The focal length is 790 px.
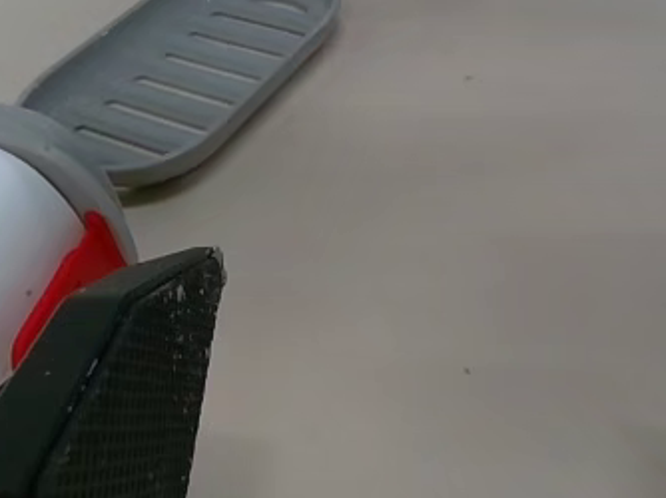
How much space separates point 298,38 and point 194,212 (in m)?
0.065

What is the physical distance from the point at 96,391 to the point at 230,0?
18.8cm

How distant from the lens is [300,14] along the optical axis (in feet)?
0.743

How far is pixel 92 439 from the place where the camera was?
2.67 inches

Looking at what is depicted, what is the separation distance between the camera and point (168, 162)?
7.11 inches

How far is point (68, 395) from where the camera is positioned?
67 millimetres

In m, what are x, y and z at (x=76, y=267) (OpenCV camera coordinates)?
(-0.044, 0.003, 0.139)

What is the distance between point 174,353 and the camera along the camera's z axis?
0.087 m

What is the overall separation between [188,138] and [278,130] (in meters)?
0.023

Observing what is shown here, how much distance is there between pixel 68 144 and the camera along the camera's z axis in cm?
14.7

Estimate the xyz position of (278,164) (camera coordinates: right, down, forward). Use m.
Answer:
(-0.013, -0.020, 0.190)

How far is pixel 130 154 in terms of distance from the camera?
7.34 inches

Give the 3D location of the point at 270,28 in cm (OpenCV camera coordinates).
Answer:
(-1.7, -6.2, 22.2)

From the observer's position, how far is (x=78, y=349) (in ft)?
0.236

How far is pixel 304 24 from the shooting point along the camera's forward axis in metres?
0.222
